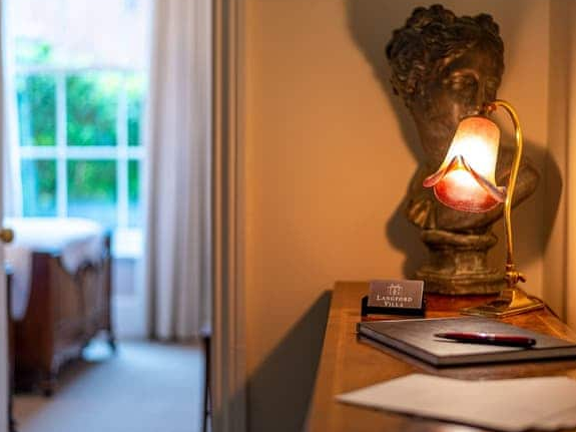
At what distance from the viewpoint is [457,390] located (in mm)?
1095

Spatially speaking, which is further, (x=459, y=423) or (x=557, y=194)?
(x=557, y=194)

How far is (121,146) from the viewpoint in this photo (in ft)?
19.2

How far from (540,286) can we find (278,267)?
651mm

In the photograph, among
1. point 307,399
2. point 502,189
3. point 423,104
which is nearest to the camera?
point 502,189

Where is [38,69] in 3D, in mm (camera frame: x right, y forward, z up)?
(-1647, 5799, 966)

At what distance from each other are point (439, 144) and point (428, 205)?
14 centimetres

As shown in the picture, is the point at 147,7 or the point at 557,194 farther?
the point at 147,7

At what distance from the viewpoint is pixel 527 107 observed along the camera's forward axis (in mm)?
2127

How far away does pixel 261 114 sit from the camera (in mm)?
2218

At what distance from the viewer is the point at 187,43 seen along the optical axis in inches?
211

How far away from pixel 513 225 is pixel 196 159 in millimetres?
3477

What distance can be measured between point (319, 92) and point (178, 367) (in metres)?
2.87

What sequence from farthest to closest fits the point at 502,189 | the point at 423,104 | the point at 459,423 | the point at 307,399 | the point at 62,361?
the point at 62,361
the point at 307,399
the point at 423,104
the point at 502,189
the point at 459,423

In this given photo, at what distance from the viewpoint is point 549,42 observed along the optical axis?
6.89 feet

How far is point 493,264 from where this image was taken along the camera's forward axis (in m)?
2.15

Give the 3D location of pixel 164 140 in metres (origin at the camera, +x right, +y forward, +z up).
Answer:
(-0.76, 5.43, 0.46)

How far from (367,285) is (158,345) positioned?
3.45m

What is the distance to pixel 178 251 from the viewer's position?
546cm

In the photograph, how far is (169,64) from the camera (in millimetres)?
5379

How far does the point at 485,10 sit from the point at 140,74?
3923 millimetres

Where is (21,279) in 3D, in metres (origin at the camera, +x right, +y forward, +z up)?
(-1.23, 4.06, -0.29)

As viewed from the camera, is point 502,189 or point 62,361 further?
point 62,361
